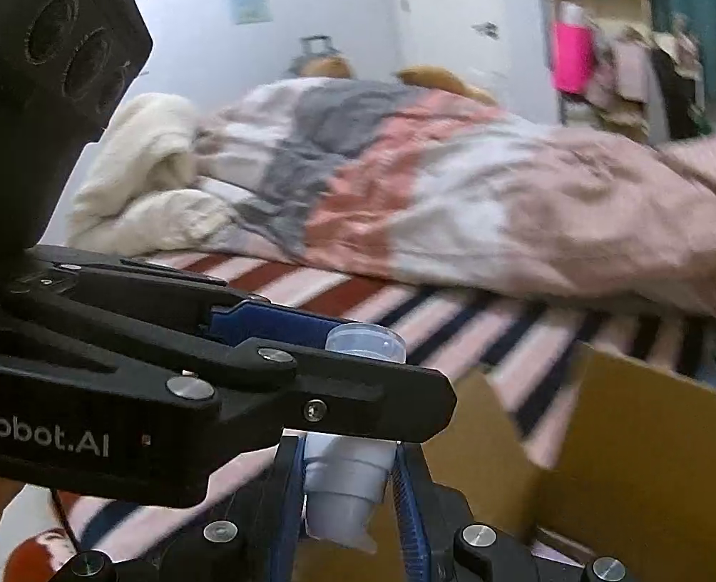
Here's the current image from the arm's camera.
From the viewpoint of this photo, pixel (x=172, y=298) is 12cm away.
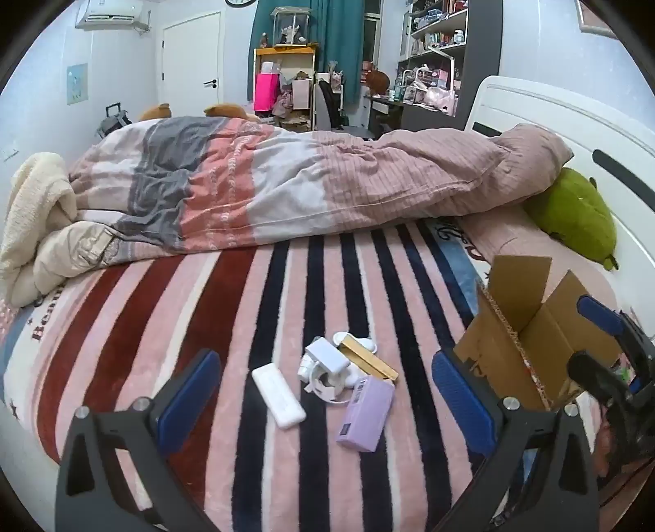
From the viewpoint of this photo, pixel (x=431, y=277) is 46cm away.
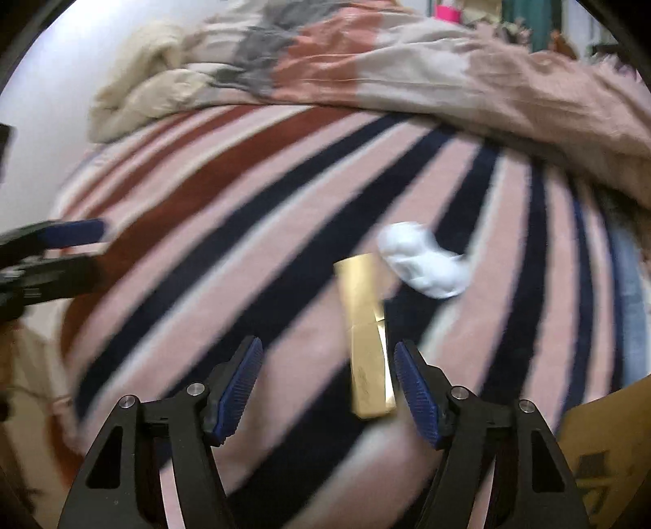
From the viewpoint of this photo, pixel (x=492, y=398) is 10cm away.
